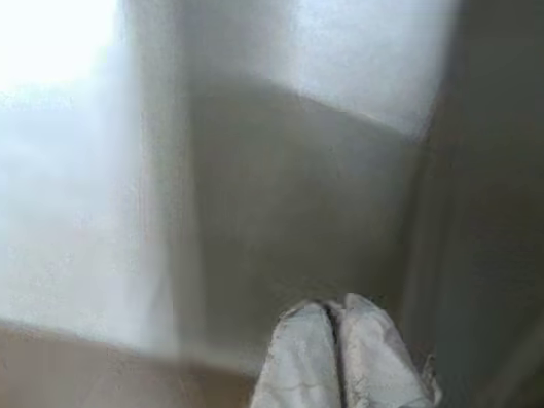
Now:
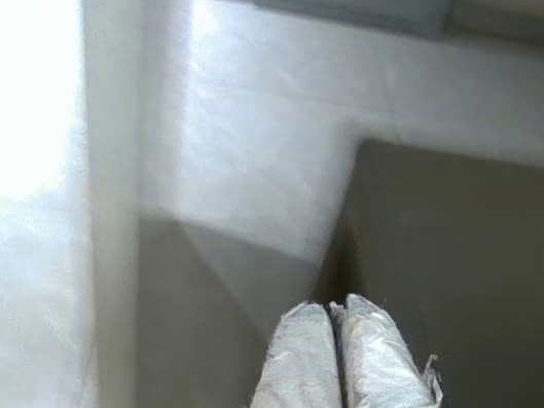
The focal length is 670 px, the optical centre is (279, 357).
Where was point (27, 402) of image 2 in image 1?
[118, 264]
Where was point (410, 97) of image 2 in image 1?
out of view
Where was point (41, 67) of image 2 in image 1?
out of view
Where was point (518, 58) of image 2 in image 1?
out of view
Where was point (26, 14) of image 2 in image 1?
out of view
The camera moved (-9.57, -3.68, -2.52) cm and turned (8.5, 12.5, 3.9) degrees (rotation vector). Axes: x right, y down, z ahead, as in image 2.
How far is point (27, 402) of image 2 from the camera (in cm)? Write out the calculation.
Match in image 1: (118, 264)
Lens distortion: small
With the camera's turn undone = (118, 264) rotated by (-8.5, -12.5, -3.9) degrees = (-49, 378)
Shift in x = -49 − 27 = -76 px
Pixels from centre = -49 − 279 = -328 px
Depth = (focal length × move right − pixels from centre × move ahead) / shift = (670 × (-9.57) − (-328) × (-2.52)) / (-76) = (-6411.9 − 826.56) / (-76) = -7238.46 / (-76) = 95.2 cm
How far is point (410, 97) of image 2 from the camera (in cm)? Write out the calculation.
Match in image 1: out of view, so can't triangulate
Depth by eye ≈ 189.6 cm
